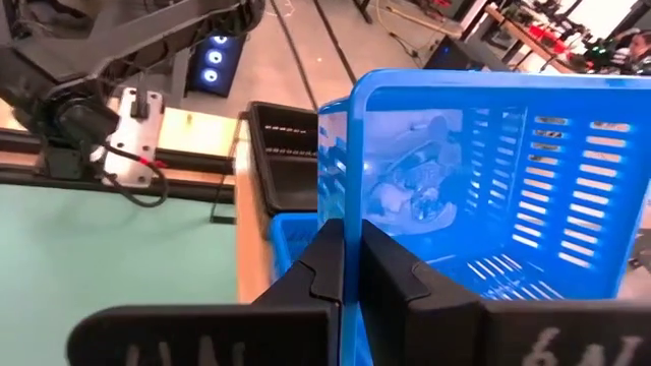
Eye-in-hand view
**which is deeper point (553, 291) or point (215, 68)**
Point (215, 68).

**Point (215, 294) or point (588, 26), which one's closer?**
Point (215, 294).

**Could you check which is nearer to the camera, point (283, 98) or point (445, 15)?**
Point (283, 98).

**Tell me the distance between point (309, 24) and point (283, 98).**
1.42 m.

**what depth is point (309, 24) at**
3.26 m.

